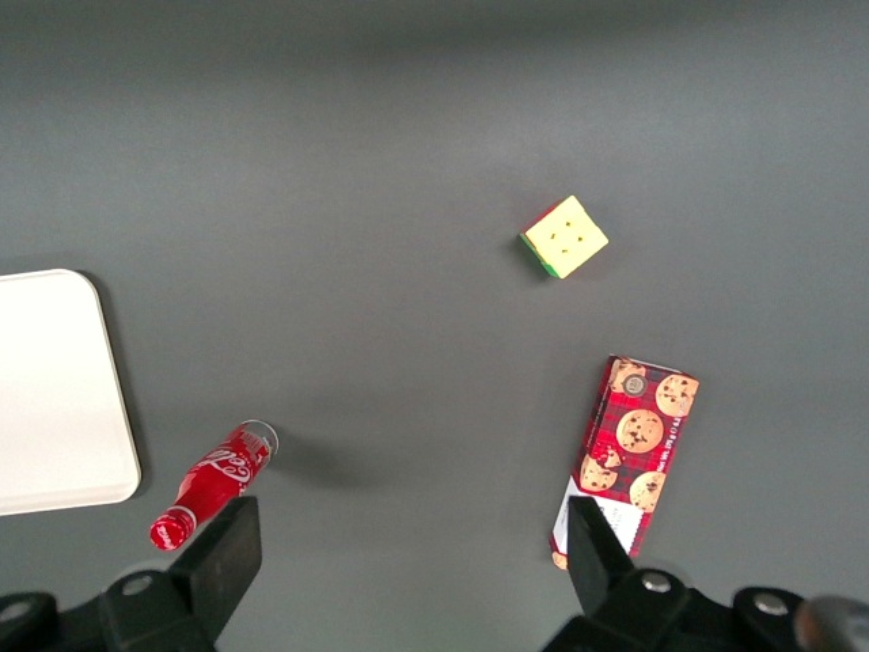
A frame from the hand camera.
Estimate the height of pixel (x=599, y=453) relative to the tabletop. Approx. 39 millimetres
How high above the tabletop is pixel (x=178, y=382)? Approx. 0 millimetres
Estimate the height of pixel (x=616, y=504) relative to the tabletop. Approx. 39 millimetres
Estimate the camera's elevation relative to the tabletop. Approx. 555 millimetres
